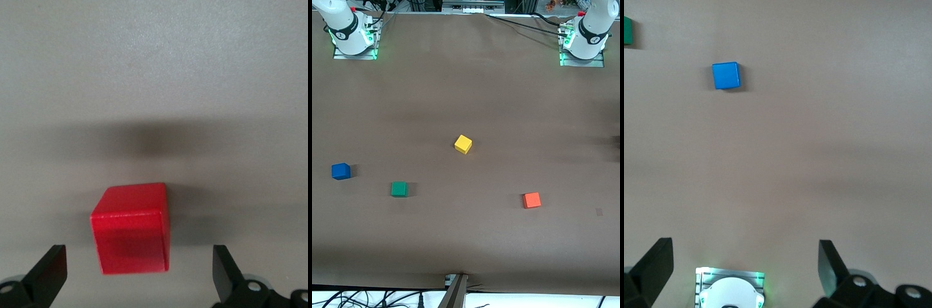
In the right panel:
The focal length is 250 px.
Input: How wide does the hand have to open to take the blue cube at (727, 76)? Report lengths in millimetres.
Output: 53 mm.
Input: Depth of the blue cube at (727, 76) from the viewer? Report lengths in millimetres.
Output: 496 mm.
